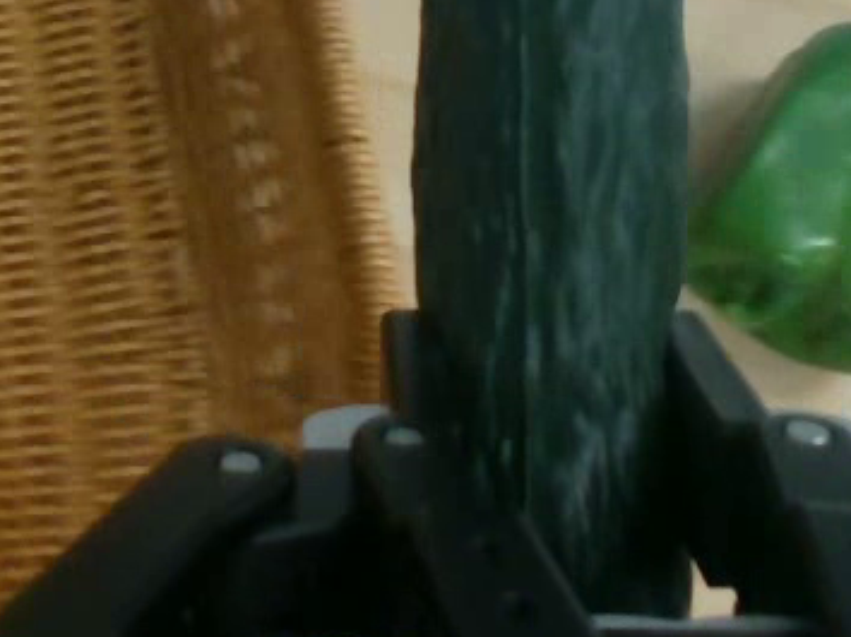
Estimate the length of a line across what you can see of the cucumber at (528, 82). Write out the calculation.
Real span: about 2.9 cm
Endpoints: (419, 82), (686, 82)
Apparent span = 686 - 419 = 267 px
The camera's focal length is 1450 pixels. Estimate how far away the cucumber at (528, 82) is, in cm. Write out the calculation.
Depth = focal length * real span / apparent span = 1450 * 2.9 / 267 = 15.7 cm
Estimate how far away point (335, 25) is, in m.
0.342
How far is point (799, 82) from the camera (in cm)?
35.5
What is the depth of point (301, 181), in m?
0.356
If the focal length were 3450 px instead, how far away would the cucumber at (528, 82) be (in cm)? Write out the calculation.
Depth = focal length * real span / apparent span = 3450 * 2.9 / 267 = 37.5 cm
